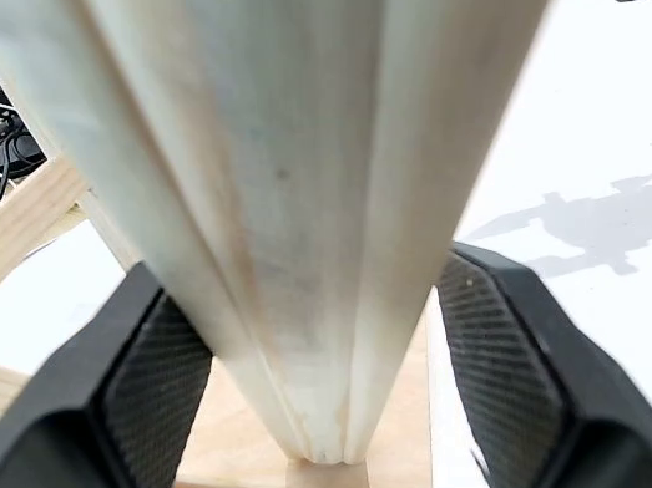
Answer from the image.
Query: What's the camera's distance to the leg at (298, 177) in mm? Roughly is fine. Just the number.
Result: 45
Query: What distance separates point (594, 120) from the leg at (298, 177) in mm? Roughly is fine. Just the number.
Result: 471
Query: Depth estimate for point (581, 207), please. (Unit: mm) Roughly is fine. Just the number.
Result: 305
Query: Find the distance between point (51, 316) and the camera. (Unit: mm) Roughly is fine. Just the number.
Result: 322
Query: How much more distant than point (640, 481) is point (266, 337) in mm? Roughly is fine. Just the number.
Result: 31
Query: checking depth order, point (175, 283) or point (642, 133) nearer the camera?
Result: point (175, 283)
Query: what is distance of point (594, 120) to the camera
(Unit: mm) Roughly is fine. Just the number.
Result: 396
